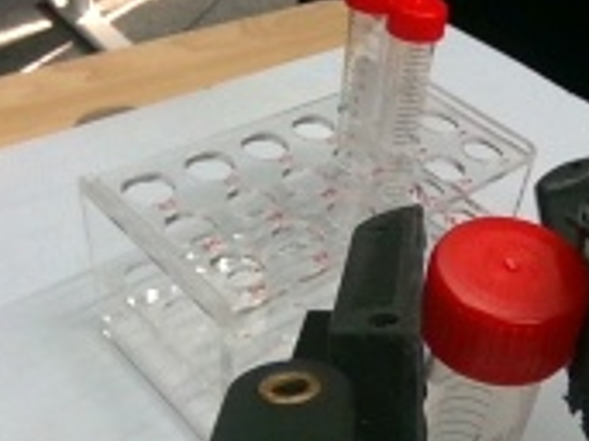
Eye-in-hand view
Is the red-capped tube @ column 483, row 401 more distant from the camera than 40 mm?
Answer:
yes
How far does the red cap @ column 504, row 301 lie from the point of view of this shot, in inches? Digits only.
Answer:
3.1
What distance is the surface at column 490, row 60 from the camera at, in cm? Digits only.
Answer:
51.1
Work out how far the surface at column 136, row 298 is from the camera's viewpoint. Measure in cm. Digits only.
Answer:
31.2
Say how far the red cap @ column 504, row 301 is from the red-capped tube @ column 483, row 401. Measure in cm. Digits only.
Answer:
1.6
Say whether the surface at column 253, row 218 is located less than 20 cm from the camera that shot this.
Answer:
no
